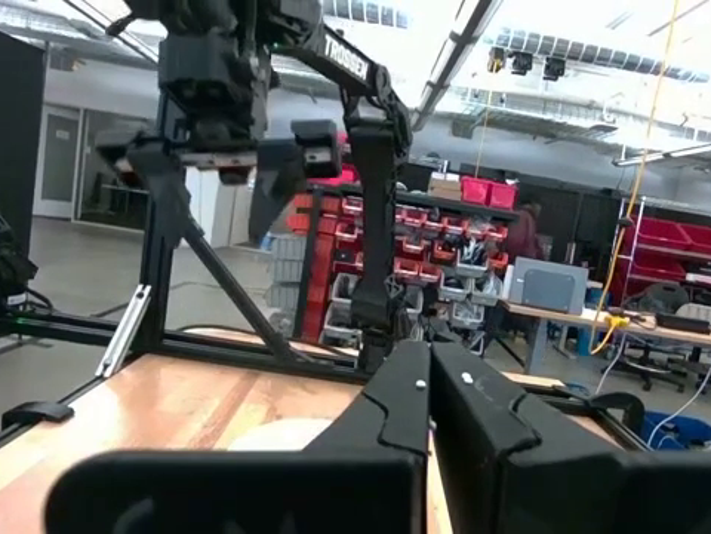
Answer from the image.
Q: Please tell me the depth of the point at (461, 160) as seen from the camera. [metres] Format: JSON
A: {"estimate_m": 4.826}
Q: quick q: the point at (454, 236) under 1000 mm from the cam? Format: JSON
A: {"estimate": false}
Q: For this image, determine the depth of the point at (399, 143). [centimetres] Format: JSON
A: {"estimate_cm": 67.1}
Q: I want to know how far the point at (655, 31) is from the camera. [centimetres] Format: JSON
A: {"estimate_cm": 347.2}
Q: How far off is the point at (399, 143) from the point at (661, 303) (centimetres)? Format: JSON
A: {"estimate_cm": 285.8}
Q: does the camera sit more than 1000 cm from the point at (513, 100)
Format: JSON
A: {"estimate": false}
